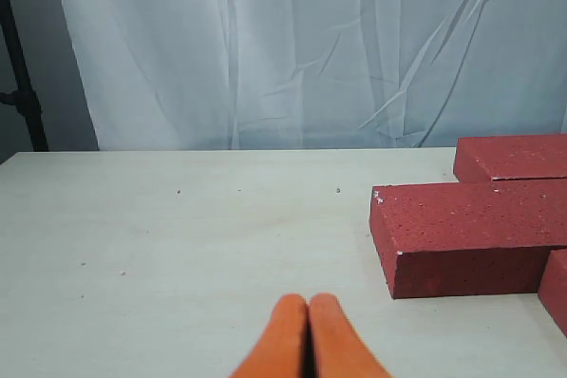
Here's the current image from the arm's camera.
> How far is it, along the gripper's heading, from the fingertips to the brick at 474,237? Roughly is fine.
Roughly 0.26 metres.
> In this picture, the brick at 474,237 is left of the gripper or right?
Right.
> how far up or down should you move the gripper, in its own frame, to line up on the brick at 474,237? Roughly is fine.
0.09 metres down.
